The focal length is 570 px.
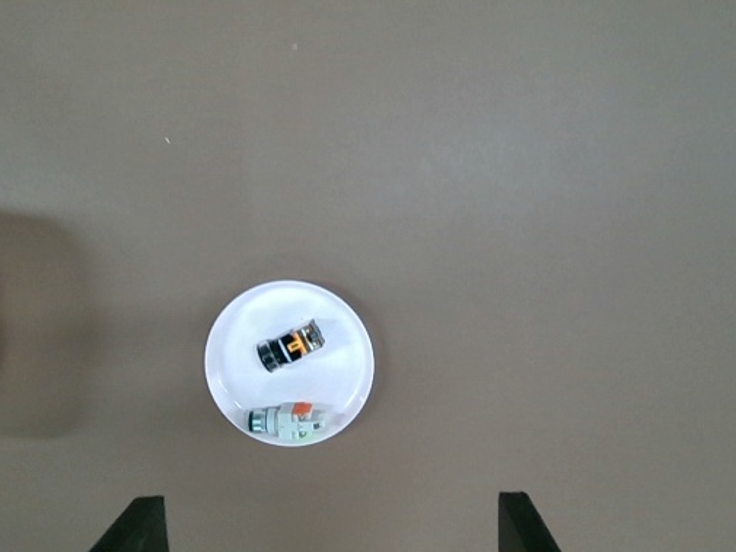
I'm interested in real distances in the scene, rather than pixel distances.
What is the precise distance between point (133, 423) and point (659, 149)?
0.65 m

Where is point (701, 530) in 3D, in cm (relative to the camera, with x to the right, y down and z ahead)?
(38.7, 29.6, 63.5)

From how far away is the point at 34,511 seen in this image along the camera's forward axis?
2.134 feet

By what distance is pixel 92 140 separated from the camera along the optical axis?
0.61 metres

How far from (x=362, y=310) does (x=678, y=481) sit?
0.41 metres

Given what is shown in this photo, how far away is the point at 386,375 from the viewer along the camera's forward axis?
24.68 inches

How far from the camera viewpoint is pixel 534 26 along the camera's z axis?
59.1cm

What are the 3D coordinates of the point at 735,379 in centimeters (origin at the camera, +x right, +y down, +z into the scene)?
(41.0, 11.6, 61.8)

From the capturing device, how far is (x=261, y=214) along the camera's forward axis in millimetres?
615

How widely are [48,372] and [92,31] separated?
1.236ft

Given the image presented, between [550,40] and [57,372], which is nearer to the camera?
[550,40]

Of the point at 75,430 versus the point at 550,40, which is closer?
the point at 550,40

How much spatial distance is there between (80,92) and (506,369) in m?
0.55

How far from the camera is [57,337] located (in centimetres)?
63.1

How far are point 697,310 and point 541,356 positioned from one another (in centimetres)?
17.7

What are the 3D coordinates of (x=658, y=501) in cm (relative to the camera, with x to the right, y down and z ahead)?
(33.4, 26.0, 63.3)

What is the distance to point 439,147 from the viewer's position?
1.982 ft

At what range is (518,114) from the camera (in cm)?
60.0

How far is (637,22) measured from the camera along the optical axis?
23.17 inches

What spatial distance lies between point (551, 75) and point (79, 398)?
63.0 centimetres
